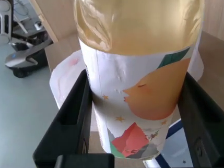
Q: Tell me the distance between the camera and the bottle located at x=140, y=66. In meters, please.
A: 0.086
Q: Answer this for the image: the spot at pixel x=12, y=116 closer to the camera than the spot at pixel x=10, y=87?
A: Yes.
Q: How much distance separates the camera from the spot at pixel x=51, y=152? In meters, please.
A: 0.078
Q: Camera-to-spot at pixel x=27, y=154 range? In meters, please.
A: 1.242
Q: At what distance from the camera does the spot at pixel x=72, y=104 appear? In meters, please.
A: 0.104
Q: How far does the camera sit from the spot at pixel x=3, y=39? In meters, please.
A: 1.666
